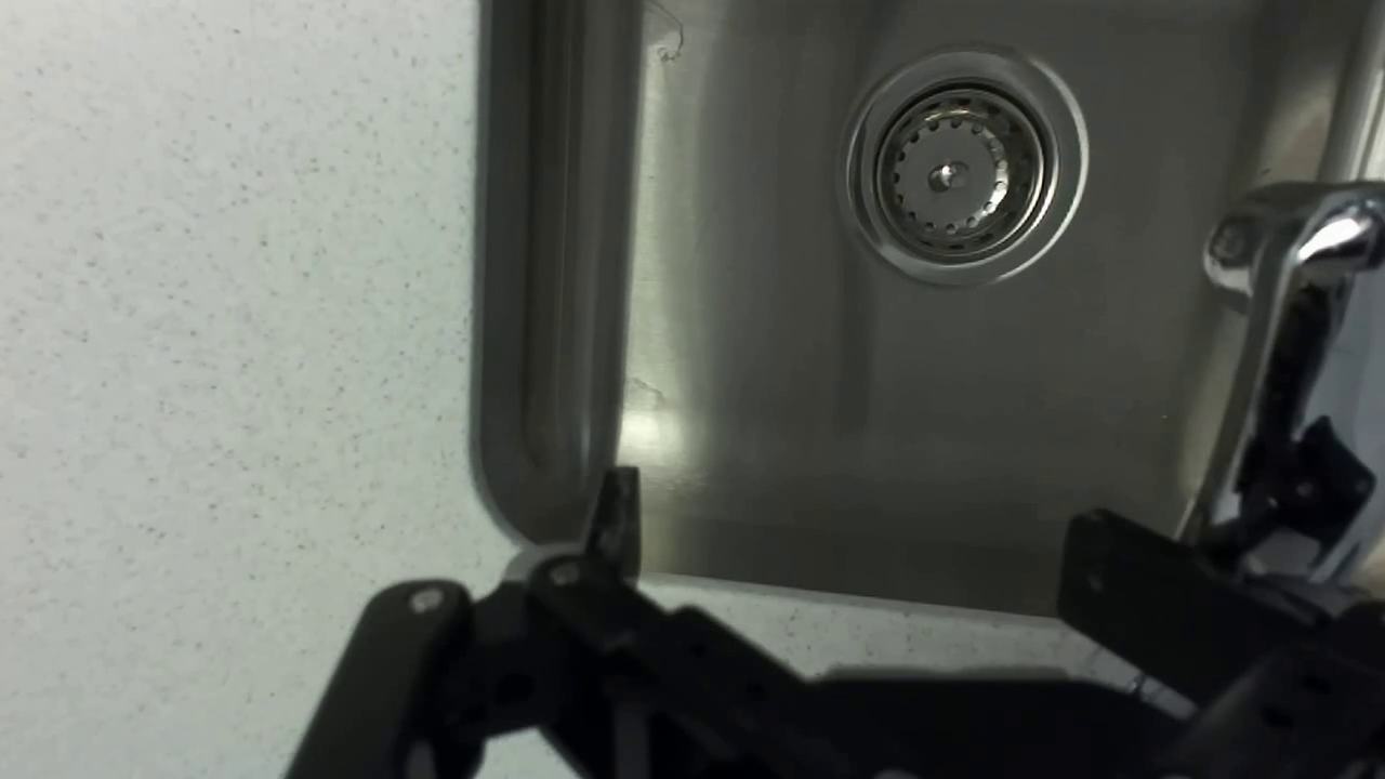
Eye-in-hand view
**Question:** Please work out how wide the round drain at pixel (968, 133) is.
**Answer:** In reality, the round drain at pixel (968, 133) is 0.116 m wide.

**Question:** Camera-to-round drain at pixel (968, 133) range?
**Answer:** The depth of the round drain at pixel (968, 133) is 0.395 m.

